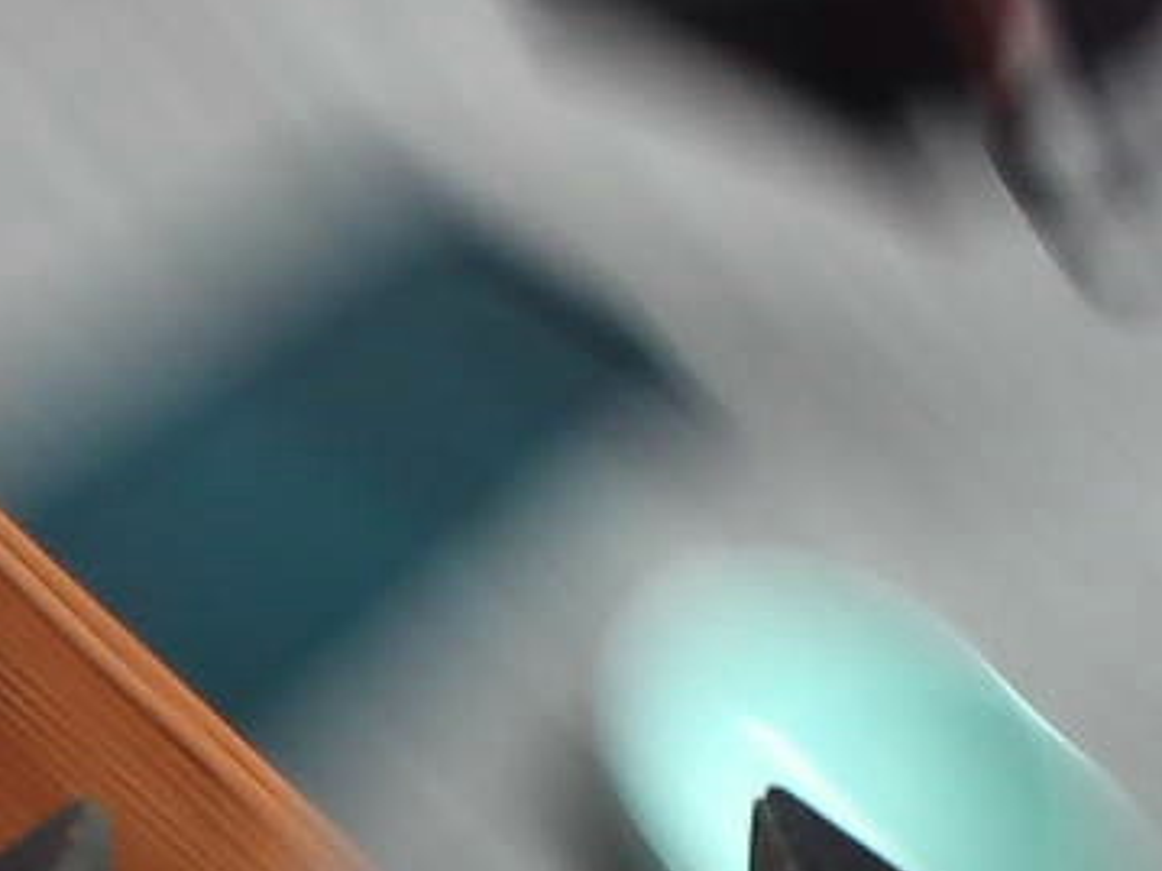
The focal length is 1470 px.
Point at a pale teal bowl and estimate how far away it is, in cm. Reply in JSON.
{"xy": [882, 778], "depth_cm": 43.8}
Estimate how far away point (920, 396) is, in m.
0.599
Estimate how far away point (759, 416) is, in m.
0.584
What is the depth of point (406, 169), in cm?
68.4
